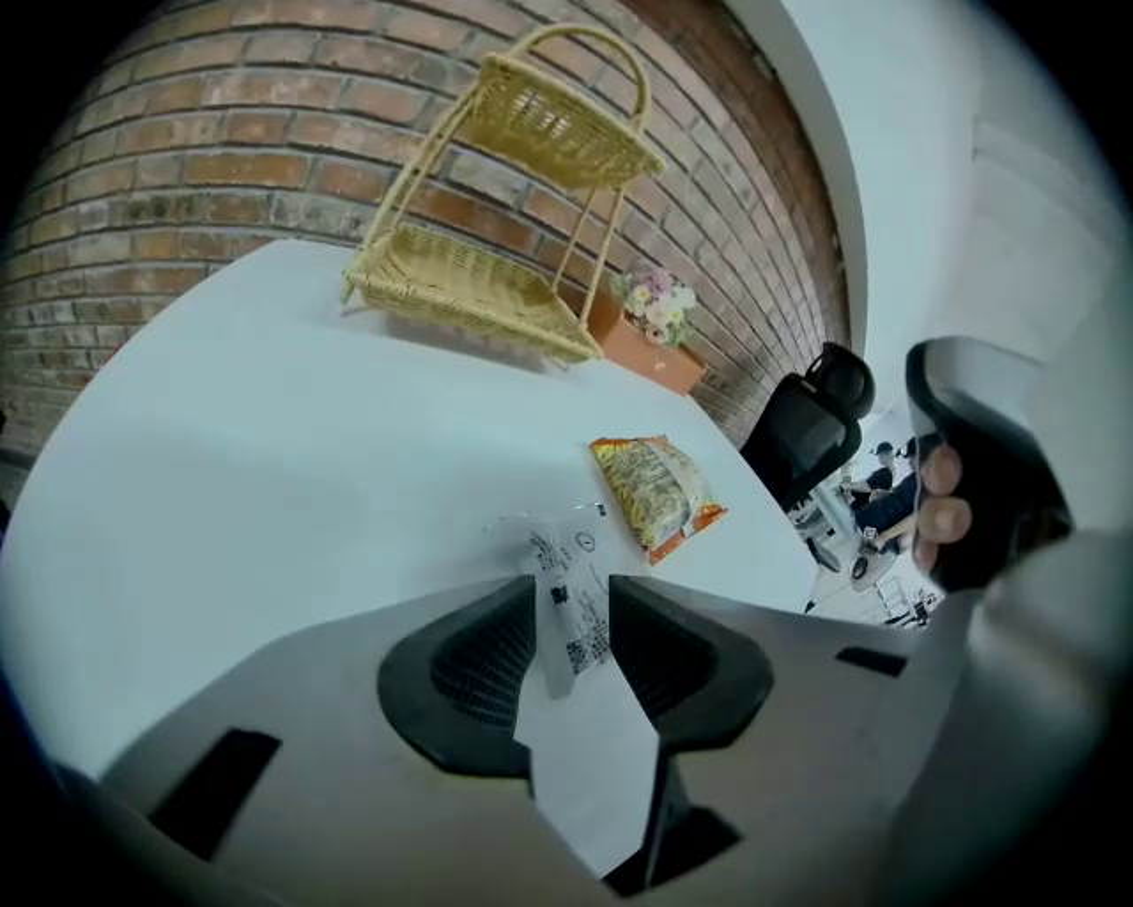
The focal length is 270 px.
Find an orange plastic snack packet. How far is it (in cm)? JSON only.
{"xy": [662, 493], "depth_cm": 17.8}
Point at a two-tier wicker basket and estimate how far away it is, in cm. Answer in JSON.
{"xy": [485, 282], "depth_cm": 33.3}
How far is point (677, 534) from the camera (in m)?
0.177
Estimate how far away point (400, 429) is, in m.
0.140
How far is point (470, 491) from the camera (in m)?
0.139
